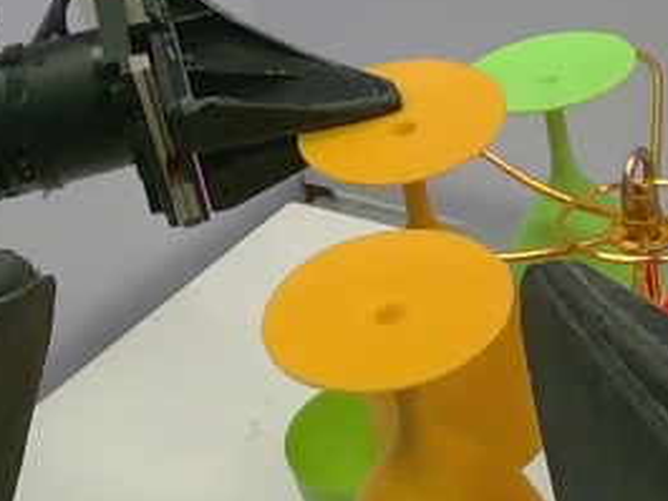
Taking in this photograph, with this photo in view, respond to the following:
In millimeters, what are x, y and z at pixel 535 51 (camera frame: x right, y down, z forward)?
(88, -87, 429)

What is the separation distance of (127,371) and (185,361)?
2.11 inches

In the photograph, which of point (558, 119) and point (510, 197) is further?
point (510, 197)

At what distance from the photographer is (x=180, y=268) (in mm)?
1018

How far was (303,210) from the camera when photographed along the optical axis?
105.8cm

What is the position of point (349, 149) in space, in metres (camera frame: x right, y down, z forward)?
(0.005, -0.036, 0.348)

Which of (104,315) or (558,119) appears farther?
(104,315)

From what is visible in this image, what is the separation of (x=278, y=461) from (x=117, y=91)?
46.2 cm

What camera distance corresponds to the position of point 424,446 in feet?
0.98

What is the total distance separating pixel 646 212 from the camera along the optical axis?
0.33m

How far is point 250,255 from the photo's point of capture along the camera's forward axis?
1.01 metres

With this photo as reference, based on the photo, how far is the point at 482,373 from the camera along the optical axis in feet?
0.92

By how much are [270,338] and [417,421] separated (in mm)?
49

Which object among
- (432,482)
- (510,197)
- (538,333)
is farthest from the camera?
(510,197)

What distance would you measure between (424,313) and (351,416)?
0.27 m

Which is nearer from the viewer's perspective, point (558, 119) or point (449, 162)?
point (449, 162)

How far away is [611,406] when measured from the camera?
0.11 m

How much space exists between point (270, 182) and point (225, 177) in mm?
18

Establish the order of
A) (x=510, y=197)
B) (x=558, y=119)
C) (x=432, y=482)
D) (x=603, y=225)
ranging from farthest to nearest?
(x=510, y=197), (x=558, y=119), (x=603, y=225), (x=432, y=482)

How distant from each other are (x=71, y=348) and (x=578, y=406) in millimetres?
857

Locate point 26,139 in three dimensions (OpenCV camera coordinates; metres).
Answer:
(-0.112, -0.041, 0.356)

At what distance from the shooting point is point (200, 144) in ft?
1.16

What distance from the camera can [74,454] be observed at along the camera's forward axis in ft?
2.65
